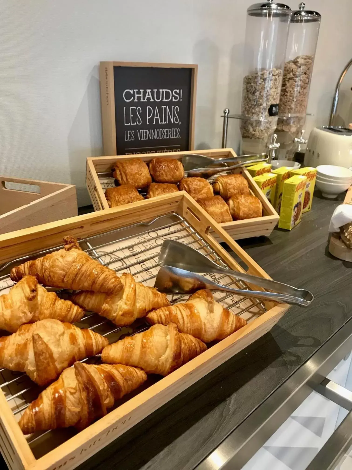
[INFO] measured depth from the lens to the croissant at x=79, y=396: 0.449 metres
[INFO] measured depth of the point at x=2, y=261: 0.559 metres
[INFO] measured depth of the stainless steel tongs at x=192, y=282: 0.583 metres
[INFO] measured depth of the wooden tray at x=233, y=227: 0.774 metres
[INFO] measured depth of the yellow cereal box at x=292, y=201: 0.852 metres
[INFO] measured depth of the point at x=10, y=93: 0.737 metres
